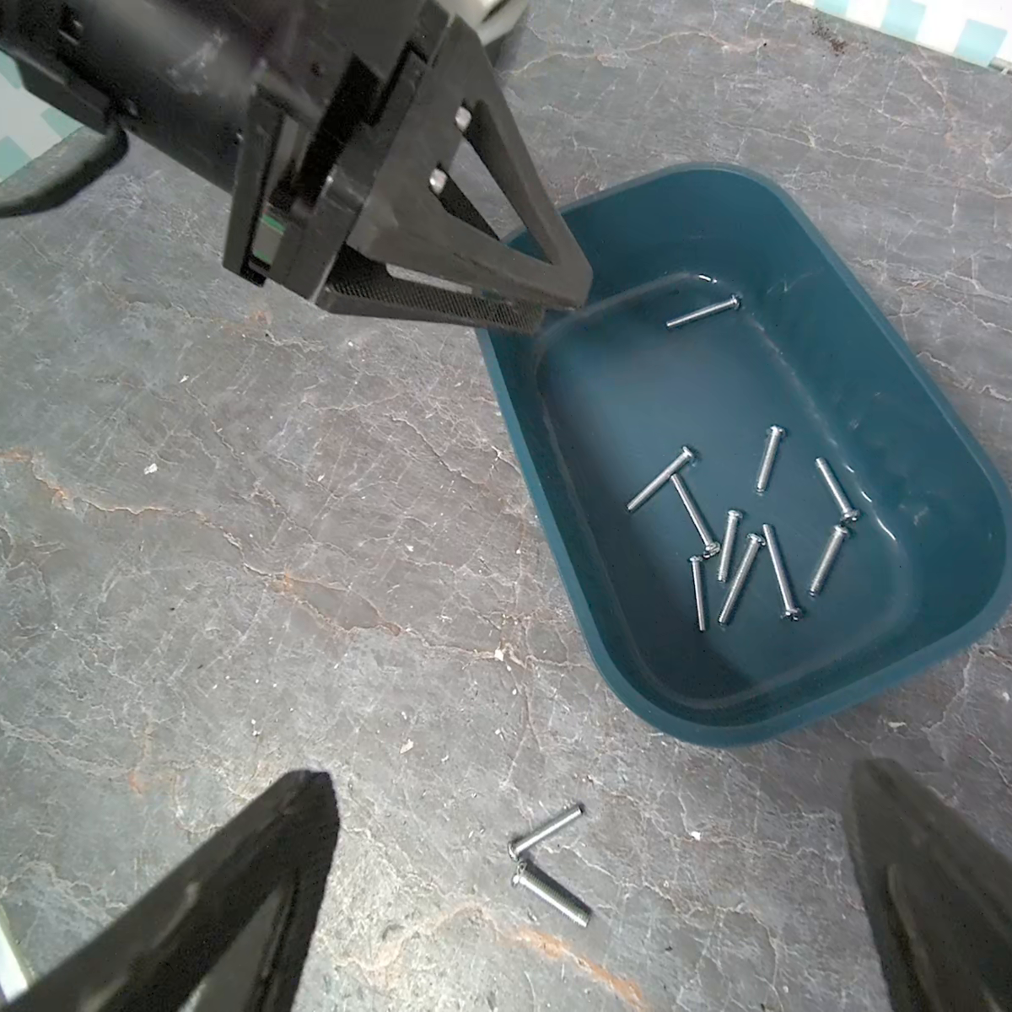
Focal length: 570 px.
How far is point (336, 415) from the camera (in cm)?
33.6
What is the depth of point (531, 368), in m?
0.327
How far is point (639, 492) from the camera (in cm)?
29.4
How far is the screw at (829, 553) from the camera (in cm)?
27.0
